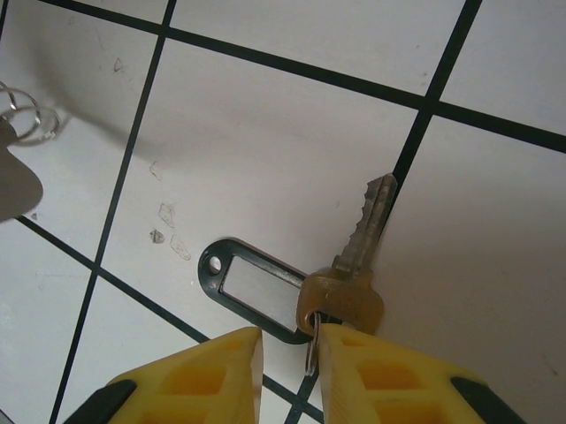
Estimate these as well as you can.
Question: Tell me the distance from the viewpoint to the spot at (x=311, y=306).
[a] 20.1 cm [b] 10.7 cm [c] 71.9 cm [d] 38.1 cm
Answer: [b]

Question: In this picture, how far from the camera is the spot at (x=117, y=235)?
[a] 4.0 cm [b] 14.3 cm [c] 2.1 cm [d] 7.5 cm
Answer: [b]

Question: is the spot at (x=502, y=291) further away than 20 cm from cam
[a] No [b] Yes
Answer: [a]

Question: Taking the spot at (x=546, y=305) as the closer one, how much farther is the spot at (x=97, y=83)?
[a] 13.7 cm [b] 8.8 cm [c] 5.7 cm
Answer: [c]

